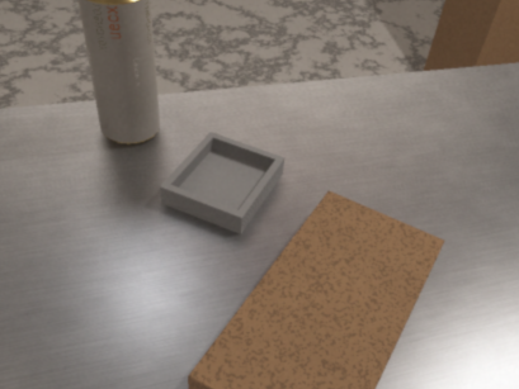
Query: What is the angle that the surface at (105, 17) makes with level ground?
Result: Roughly 90°.
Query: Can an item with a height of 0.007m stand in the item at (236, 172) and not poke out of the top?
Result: Yep.
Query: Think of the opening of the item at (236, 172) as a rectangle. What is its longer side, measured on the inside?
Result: Roughly 0.070m.
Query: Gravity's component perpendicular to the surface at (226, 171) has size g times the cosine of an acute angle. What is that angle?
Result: Roughly 0°.
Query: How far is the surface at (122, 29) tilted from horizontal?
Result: Roughly 90°.
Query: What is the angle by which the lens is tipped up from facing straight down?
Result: Roughly 47°.
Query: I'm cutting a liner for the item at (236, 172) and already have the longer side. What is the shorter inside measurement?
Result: Roughly 0.060m.
